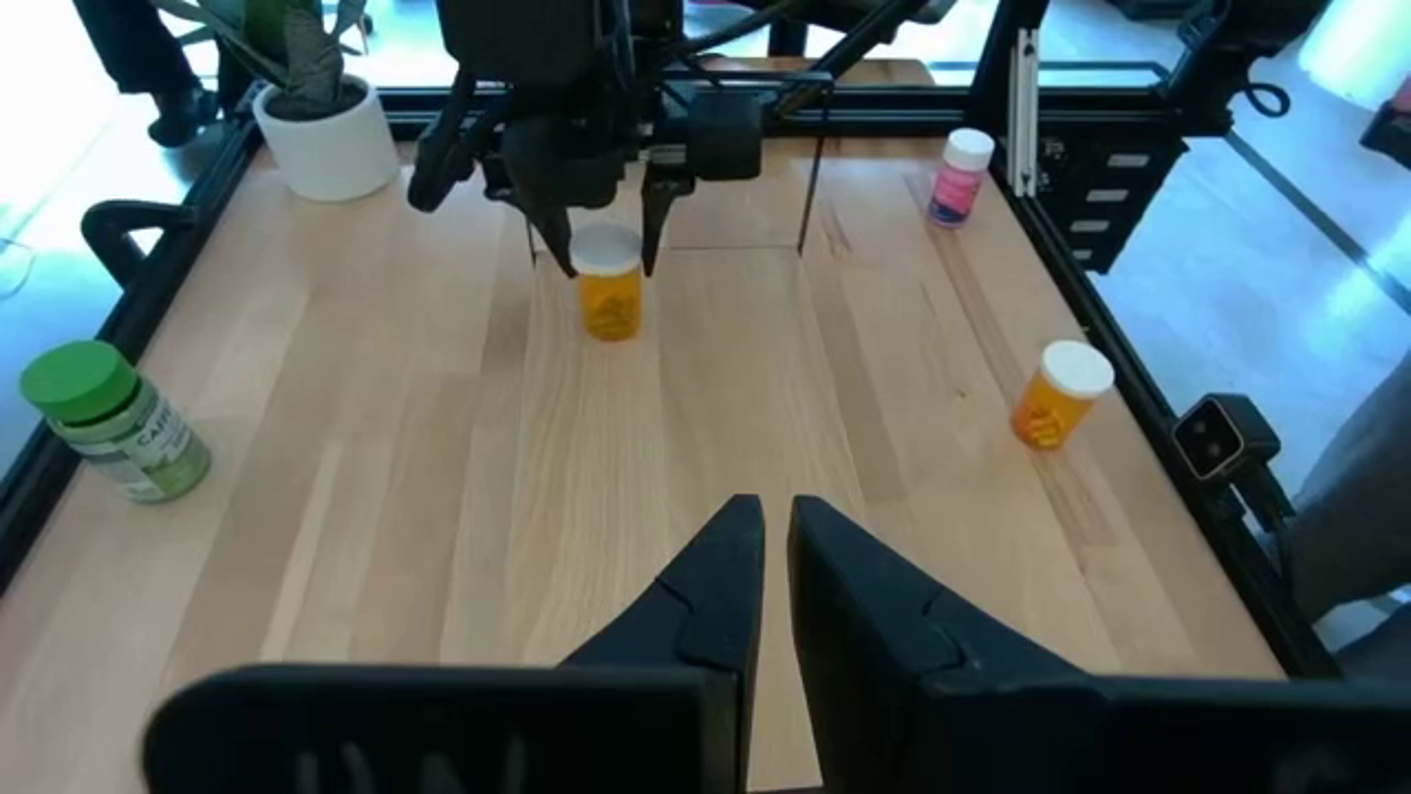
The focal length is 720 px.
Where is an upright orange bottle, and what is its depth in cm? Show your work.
Location: (611, 298)
Edge pixels: (579, 284), (642, 277)
Apparent size = sqrt((642 - 579)^2 + (284 - 277)^2) = 63 px
True size ≈ 3.9 cm
Depth = focal length * true size / apparent size = 720 * 3.9 / 63 = 44.6 cm
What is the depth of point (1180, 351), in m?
1.738
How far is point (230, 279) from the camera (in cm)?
56.6
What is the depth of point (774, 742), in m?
0.323
